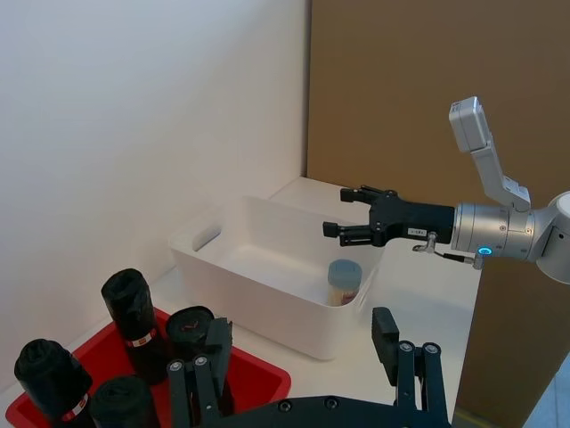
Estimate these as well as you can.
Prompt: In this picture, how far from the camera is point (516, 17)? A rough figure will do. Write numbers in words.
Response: Sixty-one centimetres

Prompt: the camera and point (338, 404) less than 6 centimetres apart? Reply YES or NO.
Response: NO

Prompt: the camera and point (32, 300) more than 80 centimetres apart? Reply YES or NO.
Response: NO

